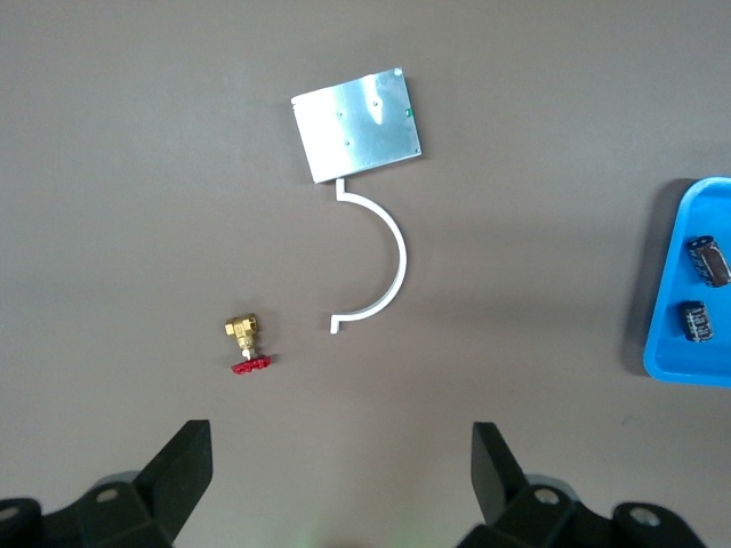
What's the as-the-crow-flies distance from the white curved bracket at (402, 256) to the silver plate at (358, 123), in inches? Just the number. 6.5
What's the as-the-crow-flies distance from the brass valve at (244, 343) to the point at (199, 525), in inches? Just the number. 12.9
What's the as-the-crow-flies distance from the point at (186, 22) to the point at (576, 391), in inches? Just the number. 27.2
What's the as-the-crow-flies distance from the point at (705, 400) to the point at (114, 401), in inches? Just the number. 33.0
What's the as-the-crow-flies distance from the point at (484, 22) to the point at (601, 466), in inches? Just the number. 24.5
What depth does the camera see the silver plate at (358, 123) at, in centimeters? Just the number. 50.8
